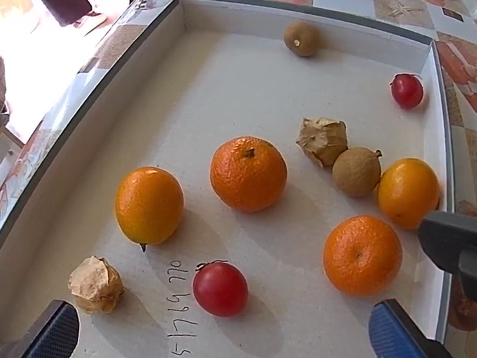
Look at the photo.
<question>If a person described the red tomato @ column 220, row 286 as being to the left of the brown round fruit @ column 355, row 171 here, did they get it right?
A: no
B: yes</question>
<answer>B</answer>
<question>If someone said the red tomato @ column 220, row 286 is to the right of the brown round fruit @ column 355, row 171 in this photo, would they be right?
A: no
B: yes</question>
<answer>A</answer>
